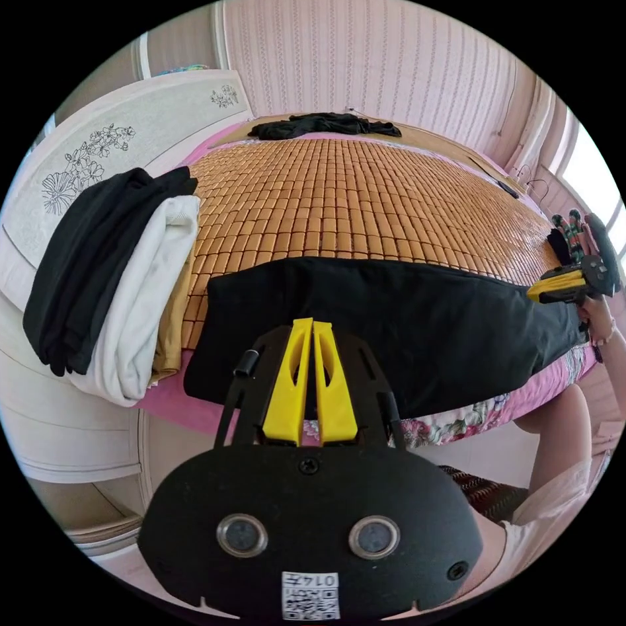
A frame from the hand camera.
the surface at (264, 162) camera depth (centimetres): 49.9
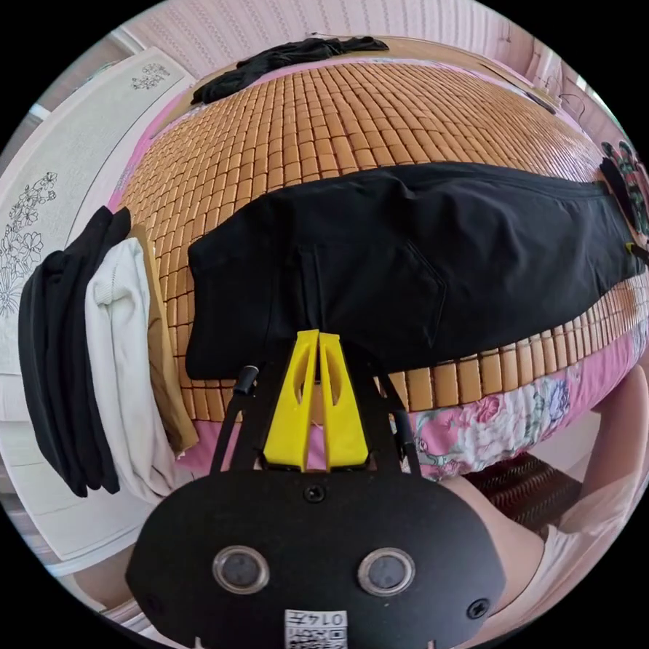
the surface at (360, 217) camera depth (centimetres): 20.3
